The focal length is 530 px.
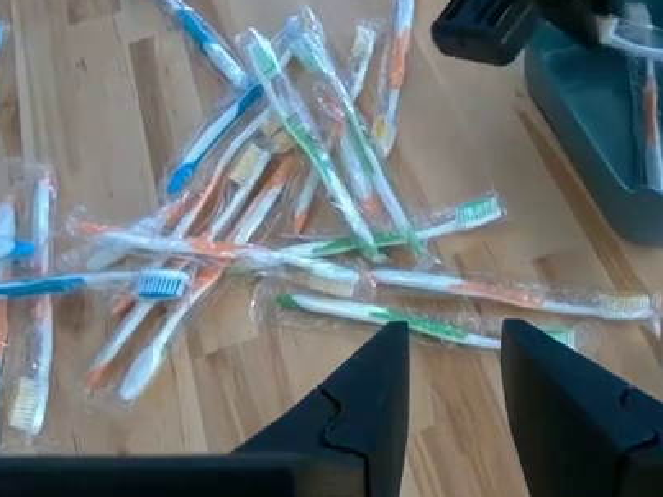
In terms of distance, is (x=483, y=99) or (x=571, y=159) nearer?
(x=571, y=159)

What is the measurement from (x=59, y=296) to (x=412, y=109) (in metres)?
0.269

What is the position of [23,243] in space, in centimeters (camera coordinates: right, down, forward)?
(-19.7, -0.3, 37.6)

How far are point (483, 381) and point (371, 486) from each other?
26.2cm

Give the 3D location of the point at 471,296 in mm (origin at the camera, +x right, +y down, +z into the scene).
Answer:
(89, 30, 326)

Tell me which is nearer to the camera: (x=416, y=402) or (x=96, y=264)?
(x=416, y=402)

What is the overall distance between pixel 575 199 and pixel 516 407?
29.7cm

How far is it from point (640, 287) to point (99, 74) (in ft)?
1.419

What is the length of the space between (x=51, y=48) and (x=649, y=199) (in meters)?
0.466

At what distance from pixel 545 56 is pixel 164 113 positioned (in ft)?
0.961

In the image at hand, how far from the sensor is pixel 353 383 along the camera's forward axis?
0.076m

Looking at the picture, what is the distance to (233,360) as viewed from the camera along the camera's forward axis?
13.11 inches

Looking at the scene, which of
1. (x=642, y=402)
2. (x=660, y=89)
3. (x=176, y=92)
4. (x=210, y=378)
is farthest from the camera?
(x=176, y=92)

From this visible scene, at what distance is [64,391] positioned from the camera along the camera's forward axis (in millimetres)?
339

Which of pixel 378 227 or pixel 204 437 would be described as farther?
pixel 378 227

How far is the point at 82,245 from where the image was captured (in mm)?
377

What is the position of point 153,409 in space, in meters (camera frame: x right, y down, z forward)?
(-0.102, 0.094, 0.327)

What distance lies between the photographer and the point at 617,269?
319mm

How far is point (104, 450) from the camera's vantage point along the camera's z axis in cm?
32.1

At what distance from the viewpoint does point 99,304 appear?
0.354 meters

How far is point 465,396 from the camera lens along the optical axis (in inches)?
11.90

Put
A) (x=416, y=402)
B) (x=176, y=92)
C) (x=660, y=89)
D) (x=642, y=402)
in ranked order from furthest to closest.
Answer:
(x=176, y=92) → (x=660, y=89) → (x=416, y=402) → (x=642, y=402)

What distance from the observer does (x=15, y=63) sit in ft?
1.522
